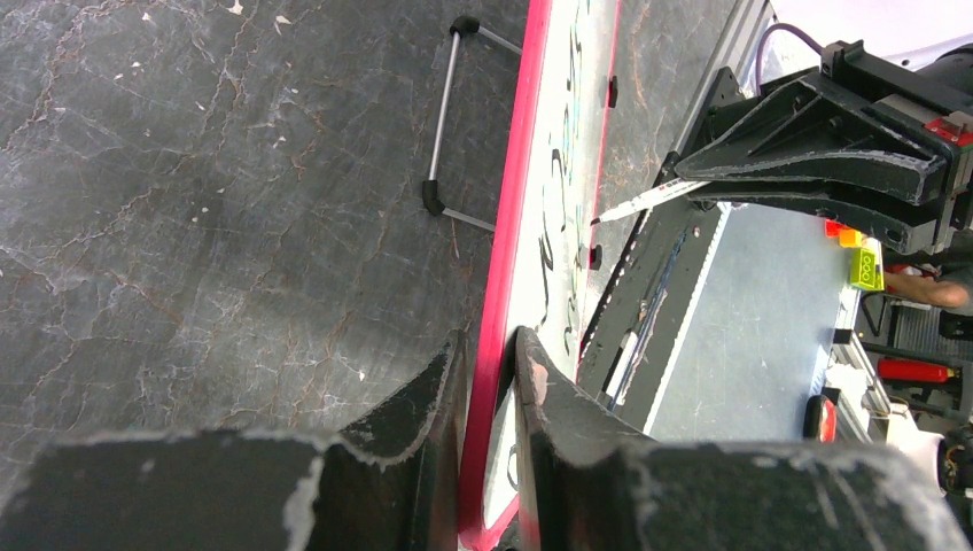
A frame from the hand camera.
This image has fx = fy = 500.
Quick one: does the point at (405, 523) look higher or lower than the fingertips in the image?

The point at (405, 523) is lower in the image.

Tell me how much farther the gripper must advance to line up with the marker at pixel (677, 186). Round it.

Approx. 15 cm.

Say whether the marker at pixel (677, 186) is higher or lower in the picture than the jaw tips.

The marker at pixel (677, 186) is higher in the picture.

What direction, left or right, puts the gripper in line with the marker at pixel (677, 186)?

My answer: right.

